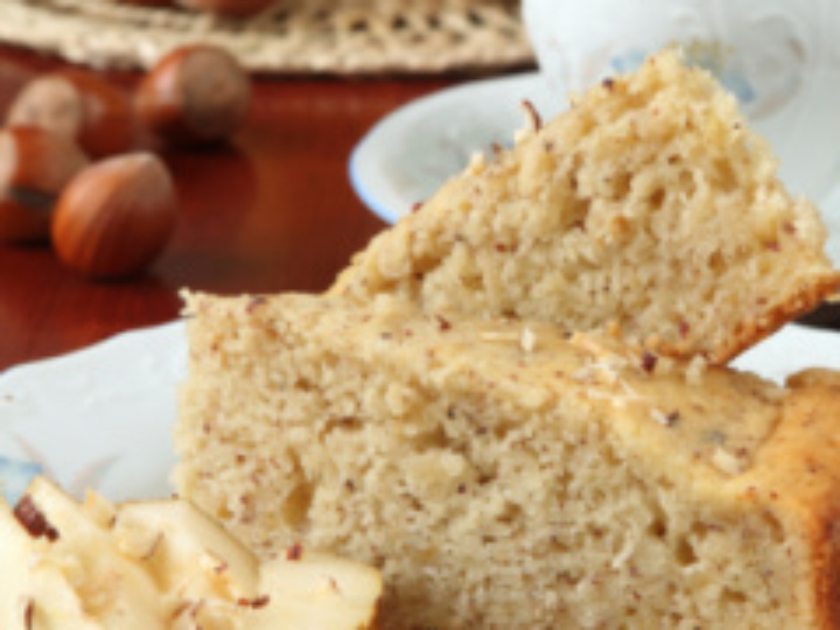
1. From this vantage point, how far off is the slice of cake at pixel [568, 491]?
Around 616 mm.
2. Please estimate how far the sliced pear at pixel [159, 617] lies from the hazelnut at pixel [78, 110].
It comes to 266 mm.
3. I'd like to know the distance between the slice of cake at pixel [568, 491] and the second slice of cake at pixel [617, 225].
Around 53 mm.
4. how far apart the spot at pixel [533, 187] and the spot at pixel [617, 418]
57 mm or so.
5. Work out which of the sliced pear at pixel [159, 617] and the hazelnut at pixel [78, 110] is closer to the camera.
The sliced pear is nearer the lens.
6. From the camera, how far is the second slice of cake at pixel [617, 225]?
It's about 649 mm away.
